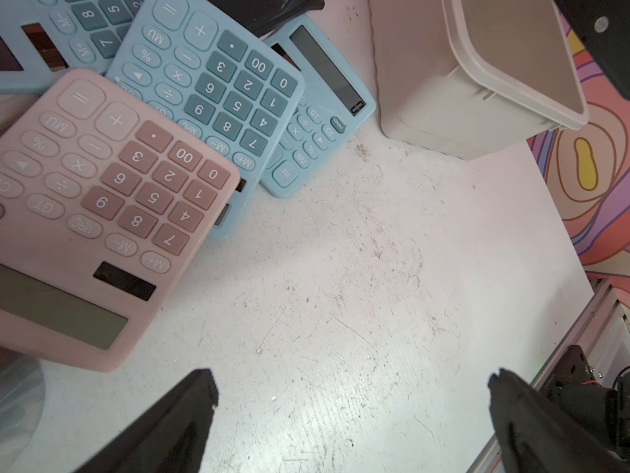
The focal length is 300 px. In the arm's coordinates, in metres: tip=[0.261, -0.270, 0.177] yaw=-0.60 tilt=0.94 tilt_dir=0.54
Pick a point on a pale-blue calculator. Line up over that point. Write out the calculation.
Pale-blue calculator: pixel (21, 20)
Spot straight below the gripper: (244, 359)
Error right in the image: about -0.169 m
Error up in the image: about 0.196 m
Image right, in the arm's axes = (cos(yaw), sin(yaw)) = (cos(-0.60), sin(-0.60)) = (0.825, -0.565)
Image up, in the arm's axes = (-sin(yaw), cos(yaw)) = (0.565, 0.825)
Move = error right * image right + error up * image up = -0.169 * (0.825, -0.565) + 0.196 * (0.565, 0.825) = (-0.029, 0.257) m
Target = tip + move = (0.261, -0.270) + (-0.029, 0.257) = (0.232, -0.013) m
Distance to move = sqrt((-0.029)^2 + 0.257^2) = 0.259 m
Already lined up (within 0.02 m)? 0.259 >= 0.02, so no
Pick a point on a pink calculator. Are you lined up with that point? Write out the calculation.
Pink calculator: pixel (68, 231)
Spot straight below the gripper: (244, 359)
Error right in the image: about -0.114 m
Error up in the image: about 0.070 m
Image right, in the arm's axes = (cos(yaw), sin(yaw)) = (cos(-0.60), sin(-0.60)) = (0.825, -0.565)
Image up, in the arm's axes = (-sin(yaw), cos(yaw)) = (0.565, 0.825)
Move = error right * image right + error up * image up = -0.114 * (0.825, -0.565) + 0.070 * (0.565, 0.825) = (-0.054, 0.122) m
Target = tip + move = (0.261, -0.270) + (-0.054, 0.122) = (0.207, -0.148) m
Distance to move = sqrt((-0.054)^2 + 0.122^2) = 0.133 m
Lined up (within 0.02 m)? 0.133 >= 0.02, so no
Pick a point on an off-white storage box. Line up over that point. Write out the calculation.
Off-white storage box: pixel (478, 81)
Spot straight below the gripper: (244, 359)
Error right in the image: about 0.139 m
Error up in the image: about 0.203 m
Image right, in the arm's axes = (cos(yaw), sin(yaw)) = (cos(-0.60), sin(-0.60)) = (0.825, -0.565)
Image up, in the arm's axes = (-sin(yaw), cos(yaw)) = (0.565, 0.825)
Move = error right * image right + error up * image up = 0.139 * (0.825, -0.565) + 0.203 * (0.565, 0.825) = (0.229, 0.089) m
Target = tip + move = (0.261, -0.270) + (0.229, 0.089) = (0.490, -0.181) m
Distance to move = sqrt(0.229^2 + 0.089^2) = 0.246 m
Already lined up (within 0.02 m)? 0.246 >= 0.02, so no
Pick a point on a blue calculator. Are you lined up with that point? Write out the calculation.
Blue calculator: pixel (191, 63)
Spot straight below the gripper: (244, 359)
Error right in the image: about -0.071 m
Error up in the image: about 0.189 m
Image right, in the arm's axes = (cos(yaw), sin(yaw)) = (cos(-0.60), sin(-0.60)) = (0.825, -0.565)
Image up, in the arm's axes = (-sin(yaw), cos(yaw)) = (0.565, 0.825)
Move = error right * image right + error up * image up = -0.071 * (0.825, -0.565) + 0.189 * (0.565, 0.825) = (0.048, 0.196) m
Target = tip + move = (0.261, -0.270) + (0.048, 0.196) = (0.309, -0.074) m
Distance to move = sqrt(0.048^2 + 0.196^2) = 0.202 m
Lined up (within 0.02 m)? 0.202 >= 0.02, so no
